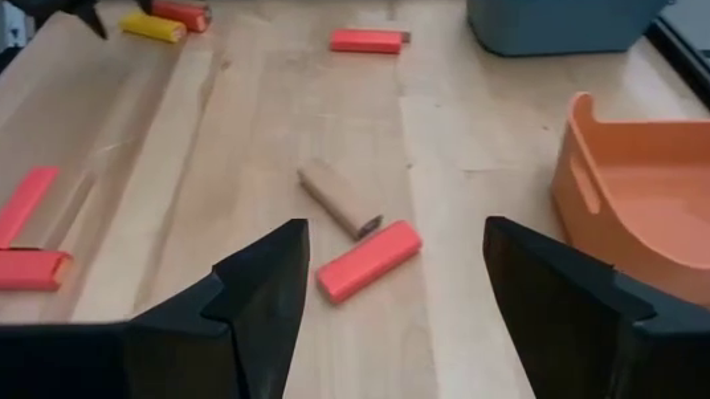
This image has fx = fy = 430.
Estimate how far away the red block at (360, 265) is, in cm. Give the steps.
True size ≈ 7.6 cm
Edge pixels: (323, 290), (414, 230)
Apparent size = √((414 - 323)² + (290 - 230)²) = 109 px
Depth = focal length · true size / apparent size = 430 · 7.6 / 109 = 30.0 cm
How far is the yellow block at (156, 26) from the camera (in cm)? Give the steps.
True size ≈ 7.7 cm
Edge pixels: (122, 18), (185, 34)
Apparent size = √((185 - 122)² + (34 - 18)²) = 65 px
Depth = focal length · true size / apparent size = 430 · 7.7 / 65 = 50.9 cm
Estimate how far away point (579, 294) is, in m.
0.07
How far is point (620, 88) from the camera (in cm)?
43.4
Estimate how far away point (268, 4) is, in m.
0.54
